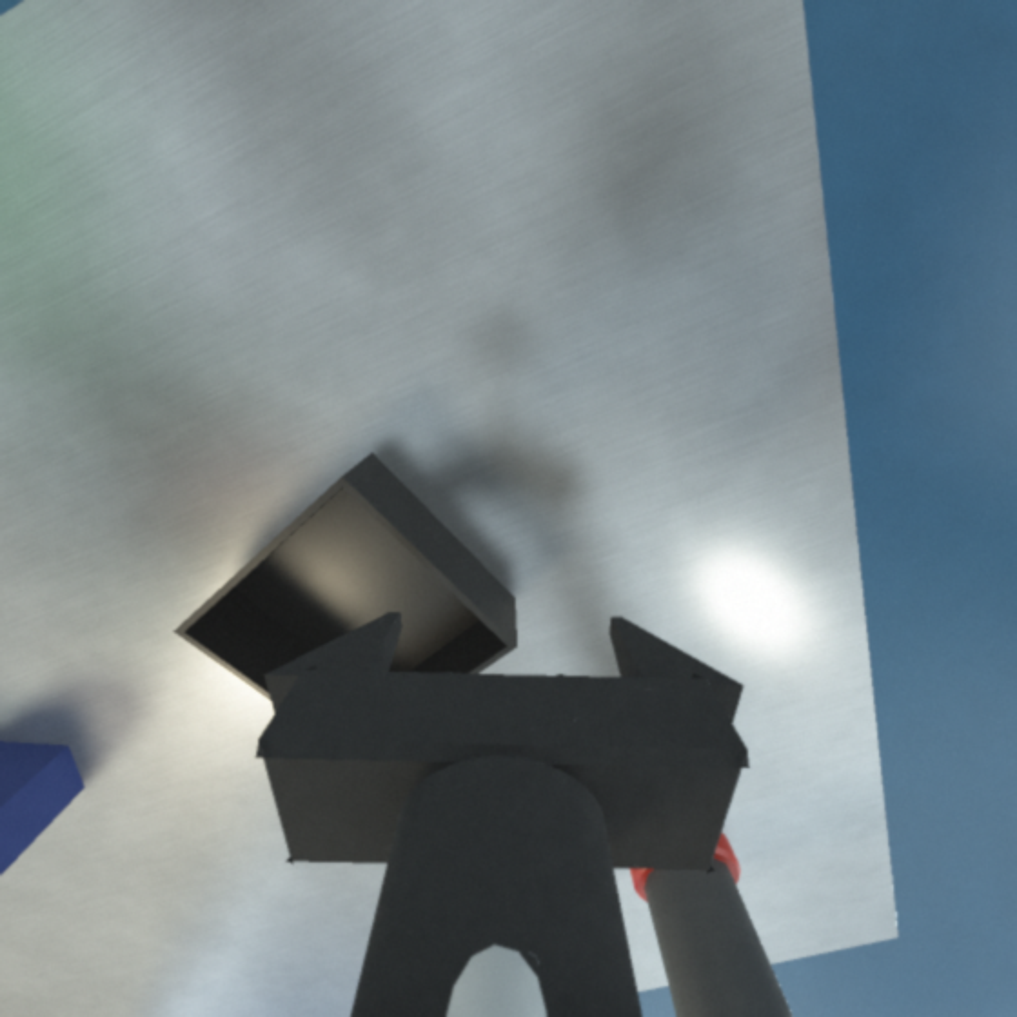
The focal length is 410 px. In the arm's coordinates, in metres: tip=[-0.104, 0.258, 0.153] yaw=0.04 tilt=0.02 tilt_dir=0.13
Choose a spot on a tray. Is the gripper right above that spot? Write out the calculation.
Tray: pixel (358, 587)
Spot straight below the gripper: (505, 542)
Offset right in the image ≈ -0.091 m
Offset up in the image ≈ -0.031 m
Image right, in the arm's axes = (cos(yaw), sin(yaw)) = (cos(0.04), sin(0.04)) = (0.999, 0.040)
Image up, in the arm's axes = (-sin(yaw), cos(yaw)) = (-0.040, 0.999)
Move = offset right × image right + offset up × image up = -0.091 × (0.999, 0.040) + (-0.031) × (-0.040, 0.999) = (-0.090, -0.035) m
Goal = tip + move = (-0.104, 0.258) + (-0.090, -0.035) = (-0.194, 0.223) m
Length of the move = √((-0.090)² + (-0.035)²) = 0.097 m
Lined up (within 0.02 m)? 0.097 ≥ 0.02, so no
